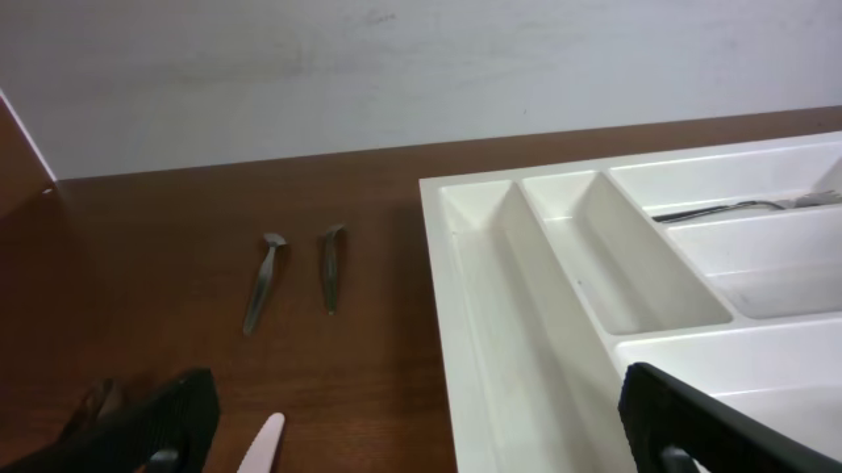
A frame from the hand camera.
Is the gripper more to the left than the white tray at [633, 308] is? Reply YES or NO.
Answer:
YES
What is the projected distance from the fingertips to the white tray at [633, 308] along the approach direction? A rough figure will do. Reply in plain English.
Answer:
Along the tool axis, the white tray at [633, 308] sits beyond the tool tip by 8 in.
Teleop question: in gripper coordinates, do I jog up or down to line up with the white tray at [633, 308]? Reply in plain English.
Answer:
For pointing at the white tray at [633, 308], the required vertical shift in the tool frame is down.
